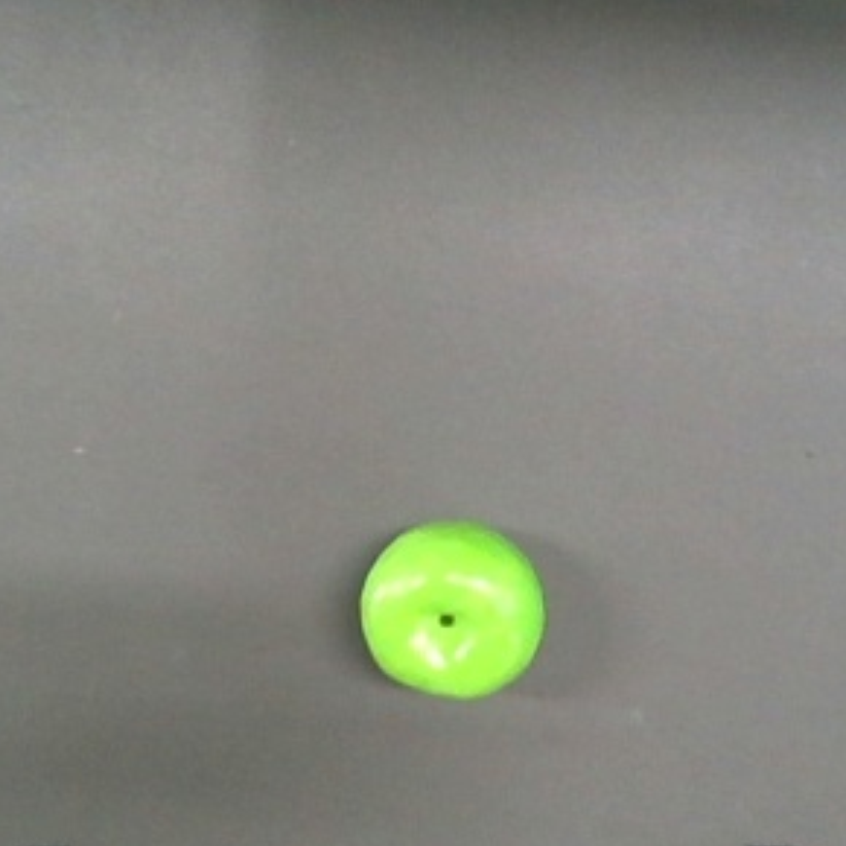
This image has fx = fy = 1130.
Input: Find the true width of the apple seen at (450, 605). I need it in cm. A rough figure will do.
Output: About 8 cm, judging by the image.
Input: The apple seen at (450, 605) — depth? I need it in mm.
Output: I'd say 477 mm.
